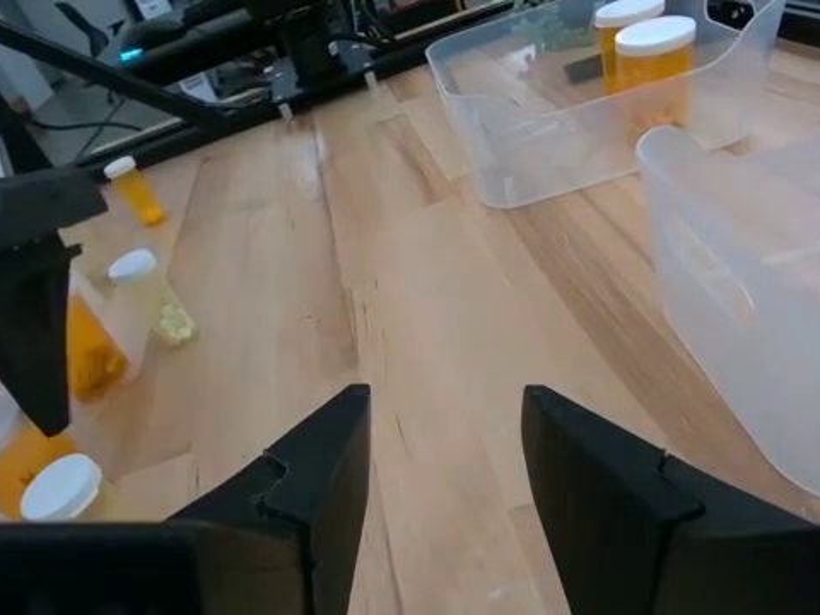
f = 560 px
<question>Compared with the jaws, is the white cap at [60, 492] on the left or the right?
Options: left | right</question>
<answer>left</answer>
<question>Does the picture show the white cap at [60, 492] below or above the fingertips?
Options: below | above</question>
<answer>below</answer>
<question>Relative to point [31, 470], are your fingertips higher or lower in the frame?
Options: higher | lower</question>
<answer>higher</answer>
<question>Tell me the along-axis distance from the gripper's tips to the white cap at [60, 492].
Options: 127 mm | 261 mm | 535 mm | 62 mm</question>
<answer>62 mm</answer>
